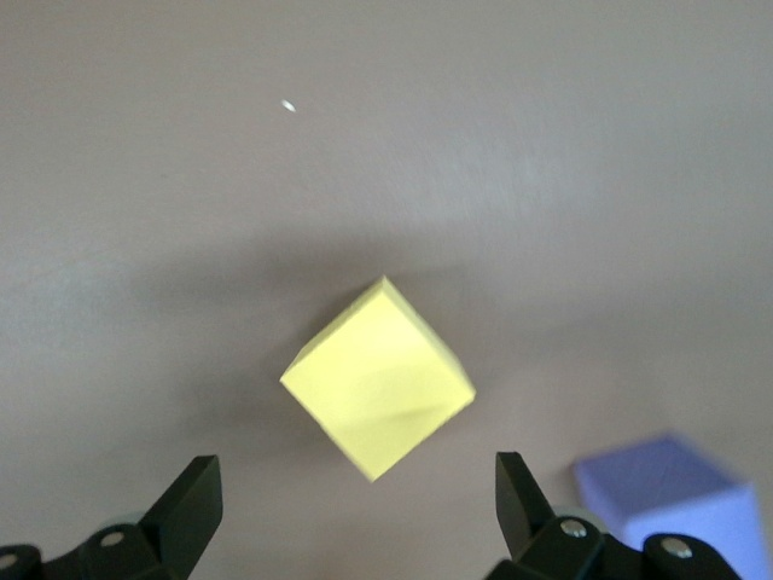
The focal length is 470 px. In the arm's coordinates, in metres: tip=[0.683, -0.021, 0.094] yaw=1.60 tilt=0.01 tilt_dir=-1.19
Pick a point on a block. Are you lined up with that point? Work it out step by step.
Block: pixel (377, 377)
Where the gripper would land: (365, 417)
Error right in the picture ≈ 0.006 m
Error up in the picture ≈ 0.018 m
Picture right, in the arm's axes = (cos(yaw), sin(yaw)) = (cos(1.60), sin(1.60)) = (-0.029, 1.000)
Picture up, in the arm's axes = (-sin(yaw), cos(yaw)) = (-1.000, -0.029)
Move = error right * picture right + error up * picture up = 0.006 * (-0.029, 1.000) + 0.018 * (-1.000, -0.029) = (-0.018, 0.005) m
Target = tip + move = (0.683, -0.021) + (-0.018, 0.005) = (0.665, -0.016) m
Distance to move = sqrt((-0.018)^2 + 0.005^2) = 0.019 m
Lined up (within 0.02 m)? 0.019 < 0.02, so yes
